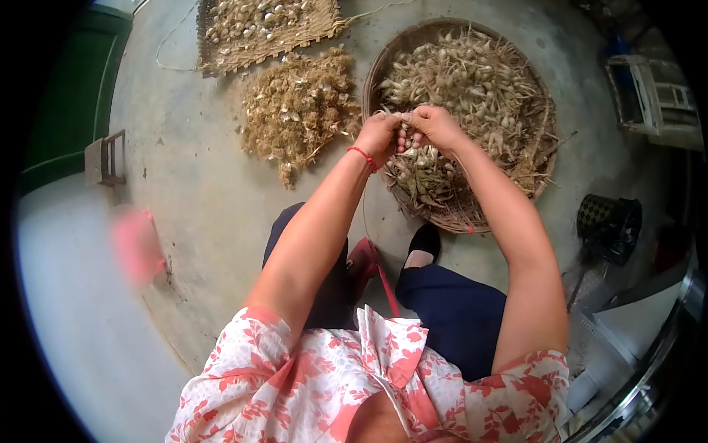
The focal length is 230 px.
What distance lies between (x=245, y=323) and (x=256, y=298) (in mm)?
47

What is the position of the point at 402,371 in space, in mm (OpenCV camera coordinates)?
(40, 163, 201)

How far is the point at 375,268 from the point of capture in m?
0.438

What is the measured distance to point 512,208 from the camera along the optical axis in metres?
0.273

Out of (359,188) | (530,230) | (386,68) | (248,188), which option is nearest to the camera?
(530,230)

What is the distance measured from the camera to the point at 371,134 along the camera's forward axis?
0.339 meters

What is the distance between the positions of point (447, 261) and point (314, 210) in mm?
492

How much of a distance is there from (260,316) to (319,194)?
0.589 ft

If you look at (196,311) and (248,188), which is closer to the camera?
(248,188)

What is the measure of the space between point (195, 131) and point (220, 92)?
0.478ft

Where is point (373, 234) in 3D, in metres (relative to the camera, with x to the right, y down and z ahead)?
(0.021, 0.043, 0.628)

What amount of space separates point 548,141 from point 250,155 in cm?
88.3

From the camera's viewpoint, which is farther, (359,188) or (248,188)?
(248,188)

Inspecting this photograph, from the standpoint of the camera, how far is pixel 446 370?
0.208 meters

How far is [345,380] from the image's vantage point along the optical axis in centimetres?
17.7

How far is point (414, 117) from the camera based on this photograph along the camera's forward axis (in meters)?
0.357

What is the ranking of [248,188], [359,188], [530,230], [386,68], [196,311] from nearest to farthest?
[530,230] → [359,188] → [386,68] → [248,188] → [196,311]

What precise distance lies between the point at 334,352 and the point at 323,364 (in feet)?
0.066

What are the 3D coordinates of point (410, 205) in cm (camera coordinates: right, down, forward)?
(10.2, -3.2, 51.3)

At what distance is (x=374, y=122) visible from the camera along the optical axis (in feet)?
1.142

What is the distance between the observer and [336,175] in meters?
0.322

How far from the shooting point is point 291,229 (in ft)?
0.959
